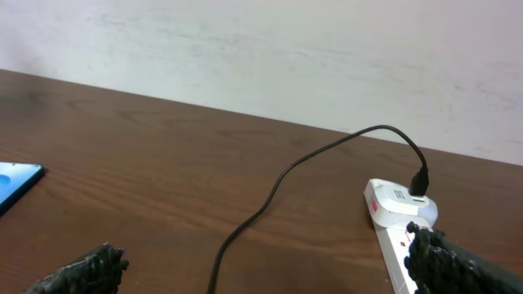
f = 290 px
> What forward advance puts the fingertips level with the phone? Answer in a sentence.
The axial distance from the jaws to the phone is 227 millimeters.
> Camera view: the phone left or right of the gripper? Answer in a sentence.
For alignment with the phone, the direction of travel is left.
